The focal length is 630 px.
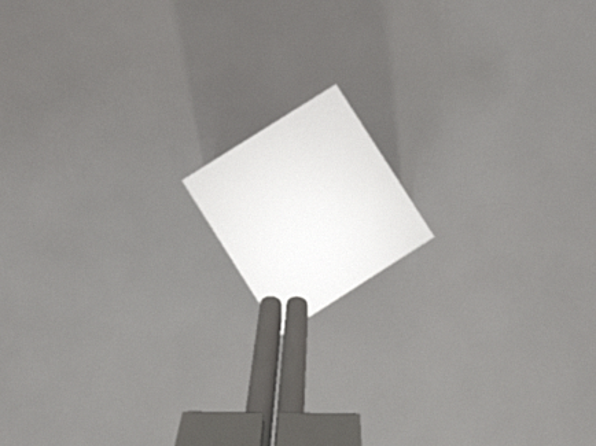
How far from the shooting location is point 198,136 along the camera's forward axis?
0.809 ft

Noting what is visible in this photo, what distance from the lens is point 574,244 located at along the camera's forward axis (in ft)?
0.79

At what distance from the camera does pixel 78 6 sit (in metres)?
0.25

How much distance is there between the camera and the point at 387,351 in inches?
9.41

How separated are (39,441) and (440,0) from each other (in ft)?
0.75

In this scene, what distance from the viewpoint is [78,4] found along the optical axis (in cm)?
25.1

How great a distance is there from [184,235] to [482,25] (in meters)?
0.14

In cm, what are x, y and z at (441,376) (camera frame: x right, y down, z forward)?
(5.5, 5.9, 23.8)

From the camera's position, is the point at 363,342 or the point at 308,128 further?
the point at 363,342

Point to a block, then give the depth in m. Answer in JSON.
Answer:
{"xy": [308, 205], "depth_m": 0.188}

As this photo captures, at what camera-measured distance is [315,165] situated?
0.19m

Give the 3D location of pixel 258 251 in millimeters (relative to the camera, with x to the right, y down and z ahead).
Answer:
(-12, 9, 188)

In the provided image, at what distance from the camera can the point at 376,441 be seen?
0.776 feet

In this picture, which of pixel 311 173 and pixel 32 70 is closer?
pixel 311 173

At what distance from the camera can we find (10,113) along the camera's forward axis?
249 millimetres

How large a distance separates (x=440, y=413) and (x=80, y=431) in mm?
136

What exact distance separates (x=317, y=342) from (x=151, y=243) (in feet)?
0.24
